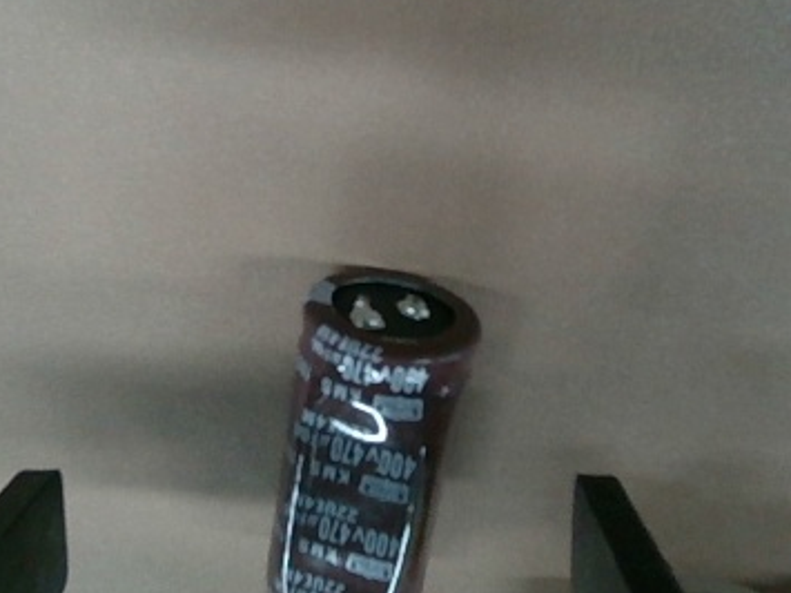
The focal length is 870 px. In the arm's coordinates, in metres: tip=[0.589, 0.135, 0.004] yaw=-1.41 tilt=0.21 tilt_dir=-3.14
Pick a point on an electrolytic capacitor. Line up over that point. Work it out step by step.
Electrolytic capacitor: pixel (370, 487)
Going straight down, the gripper lands at: (318, 521)
Error right in the picture ≈ 0.011 m
Error up in the picture ≈ 0.018 m
Picture right, in the arm's axes = (cos(yaw), sin(yaw)) = (cos(-1.41), sin(-1.41)) = (0.160, -0.987)
Picture up, in the arm's axes = (-sin(yaw), cos(yaw)) = (0.987, 0.160)
Move = error right · picture right + error up · picture up = 0.011 · (0.160, -0.987) + 0.018 · (0.987, 0.160) = (0.020, -0.008) m
Goal = tip + move = (0.589, 0.135) + (0.020, -0.008) = (0.609, 0.127) m
Length of the move = √(0.020² + (-0.008)²) = 0.022 m
Lined up before the move (within 0.02 m)? 0.022 ≥ 0.02, so no
